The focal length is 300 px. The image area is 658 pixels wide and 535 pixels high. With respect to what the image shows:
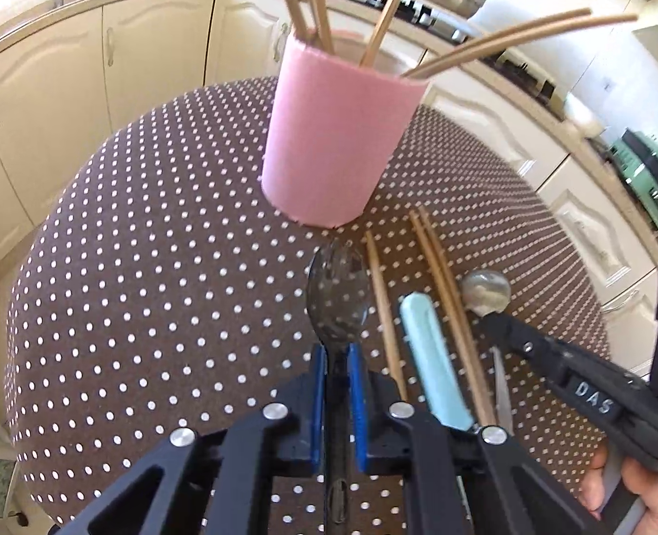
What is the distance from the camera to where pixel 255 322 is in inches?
5.98

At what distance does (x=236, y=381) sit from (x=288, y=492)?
2.35 inches

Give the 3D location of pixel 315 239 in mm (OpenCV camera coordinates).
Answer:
(-9, -18, 193)

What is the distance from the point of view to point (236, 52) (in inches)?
33.24

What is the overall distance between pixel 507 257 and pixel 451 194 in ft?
0.26

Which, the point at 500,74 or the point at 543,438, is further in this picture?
the point at 500,74

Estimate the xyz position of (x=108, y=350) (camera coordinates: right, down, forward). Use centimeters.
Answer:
(-11.2, 4.1, 11.8)

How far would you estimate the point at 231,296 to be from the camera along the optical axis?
155mm

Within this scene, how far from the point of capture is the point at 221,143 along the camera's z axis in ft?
0.72

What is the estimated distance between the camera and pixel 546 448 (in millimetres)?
150

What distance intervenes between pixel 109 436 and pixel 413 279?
20.2 centimetres

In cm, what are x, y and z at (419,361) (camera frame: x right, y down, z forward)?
(5.2, 5.3, 16.1)

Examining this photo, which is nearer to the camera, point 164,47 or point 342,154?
point 342,154

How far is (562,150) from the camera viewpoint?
0.49m

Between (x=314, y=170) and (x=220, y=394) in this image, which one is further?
(x=314, y=170)

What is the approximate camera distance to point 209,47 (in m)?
0.88

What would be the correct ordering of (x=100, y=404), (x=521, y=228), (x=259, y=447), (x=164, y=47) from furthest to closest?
(x=164, y=47) > (x=521, y=228) > (x=100, y=404) > (x=259, y=447)

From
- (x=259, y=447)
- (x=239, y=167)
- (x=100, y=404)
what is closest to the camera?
(x=259, y=447)

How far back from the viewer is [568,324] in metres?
0.23

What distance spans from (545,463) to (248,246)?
0.26 m

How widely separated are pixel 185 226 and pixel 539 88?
1.01 metres

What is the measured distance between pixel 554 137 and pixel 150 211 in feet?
2.43

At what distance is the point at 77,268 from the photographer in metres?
0.13
